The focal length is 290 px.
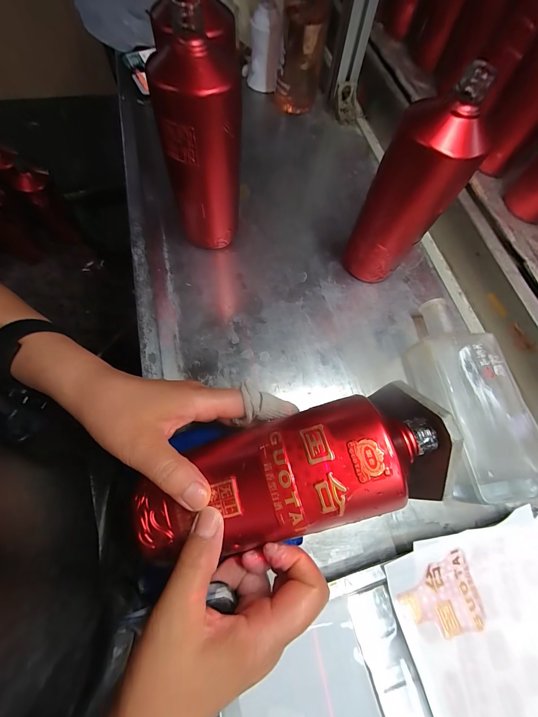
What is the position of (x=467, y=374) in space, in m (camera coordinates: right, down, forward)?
(0.214, 0.018, 0.315)

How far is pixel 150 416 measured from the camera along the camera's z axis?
0.201 meters

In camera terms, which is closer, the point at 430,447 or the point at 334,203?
the point at 430,447

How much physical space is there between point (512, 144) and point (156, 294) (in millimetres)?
586

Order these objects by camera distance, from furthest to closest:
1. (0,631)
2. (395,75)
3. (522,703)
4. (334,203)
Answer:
(395,75)
(334,203)
(522,703)
(0,631)

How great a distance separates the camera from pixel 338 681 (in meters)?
0.244

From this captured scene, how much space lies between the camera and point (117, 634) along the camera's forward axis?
0.847 ft

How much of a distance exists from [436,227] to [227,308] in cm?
37.9

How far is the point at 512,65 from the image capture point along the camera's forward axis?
440 millimetres

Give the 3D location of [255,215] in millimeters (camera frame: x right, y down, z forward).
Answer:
(-21, -221, 453)

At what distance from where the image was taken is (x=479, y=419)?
0.974ft

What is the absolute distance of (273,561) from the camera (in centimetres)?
18.7

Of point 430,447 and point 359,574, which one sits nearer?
point 430,447

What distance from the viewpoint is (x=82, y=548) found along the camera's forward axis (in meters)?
0.227

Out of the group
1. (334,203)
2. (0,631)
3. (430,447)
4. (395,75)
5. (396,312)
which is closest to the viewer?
(0,631)

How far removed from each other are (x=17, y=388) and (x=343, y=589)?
0.332 meters

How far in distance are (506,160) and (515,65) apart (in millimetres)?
125

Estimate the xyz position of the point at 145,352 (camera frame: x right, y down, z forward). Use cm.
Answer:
(-14.2, -0.7, 33.5)

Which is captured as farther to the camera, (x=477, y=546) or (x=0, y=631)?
(x=477, y=546)

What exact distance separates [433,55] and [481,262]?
0.556 m

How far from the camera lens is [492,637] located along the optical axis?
0.859 feet

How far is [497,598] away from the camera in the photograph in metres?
0.272

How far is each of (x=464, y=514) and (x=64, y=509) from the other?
1.223 ft
